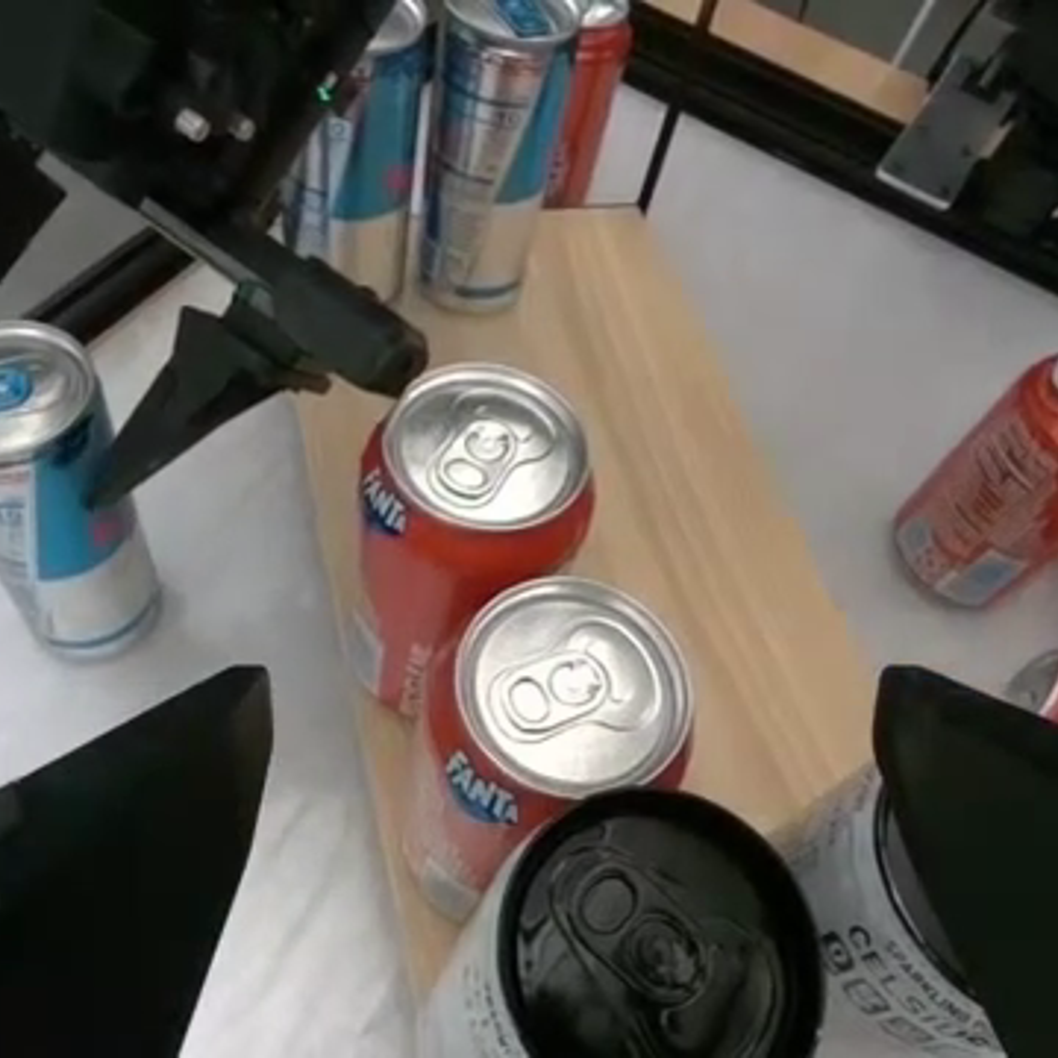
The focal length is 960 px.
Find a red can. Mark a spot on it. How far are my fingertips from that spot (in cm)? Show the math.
Where the fingertips would meet: at (566, 704), depth: about 11.0 cm
Red can: at (474, 465), depth: about 24.2 cm
Forward = object depth - fingertip depth = 24.2 - 11.0 = 13.2 cm
Right of the fingertips: about -1.1 cm
Down from the fingertips: about -3.7 cm
Straight-line distance = sqrt(forward^2 + right^2 + down^2) = sqrt(13.2^2 + (-1.1)^2 + (-3.7)^2) = 13.8 cm
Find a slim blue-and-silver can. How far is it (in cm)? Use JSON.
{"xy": [4, 398], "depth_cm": 27.4}
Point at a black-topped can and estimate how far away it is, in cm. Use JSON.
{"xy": [636, 944], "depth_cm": 15.3}
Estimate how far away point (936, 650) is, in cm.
43.2
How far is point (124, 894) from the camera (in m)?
0.07
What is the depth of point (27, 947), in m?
0.06
